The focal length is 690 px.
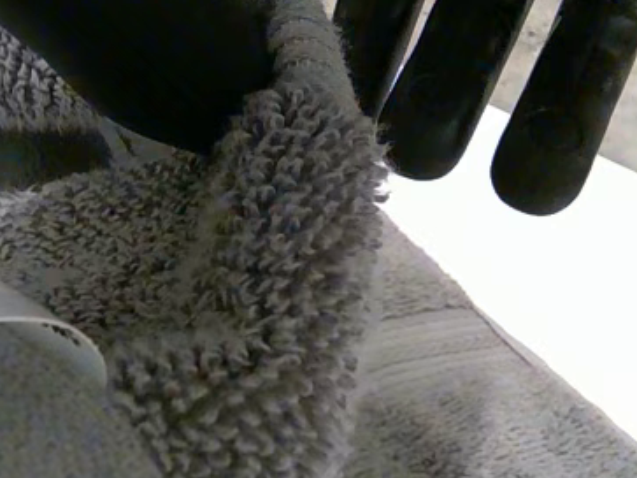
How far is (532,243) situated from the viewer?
18.68 inches

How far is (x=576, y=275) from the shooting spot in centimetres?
45.9

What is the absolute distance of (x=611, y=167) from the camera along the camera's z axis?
2.050ft

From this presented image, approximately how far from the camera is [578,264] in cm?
46.9

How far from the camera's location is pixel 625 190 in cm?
59.6

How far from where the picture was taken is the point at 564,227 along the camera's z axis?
1.652ft
